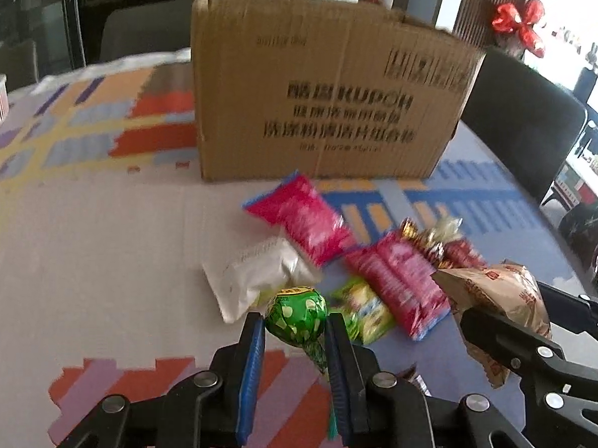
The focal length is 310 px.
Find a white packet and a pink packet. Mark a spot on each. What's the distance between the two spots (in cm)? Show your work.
White packet: pixel (271, 266), depth ~ 18.0 cm
Pink packet: pixel (316, 227), depth ~ 20.2 cm
Difference across the image ~ 3.7 cm
Depth difference = 20.2 - 18.0 = 2.2 cm
Total distance = sqrt(difference across the image**2 + depth difference**2) = sqrt(3.7**2 + 2.2**2) = 4.3 cm
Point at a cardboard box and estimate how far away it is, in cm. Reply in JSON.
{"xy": [313, 87], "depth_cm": 20.2}
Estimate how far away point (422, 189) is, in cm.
28.9
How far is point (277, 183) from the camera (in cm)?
26.9
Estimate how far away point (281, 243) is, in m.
0.192
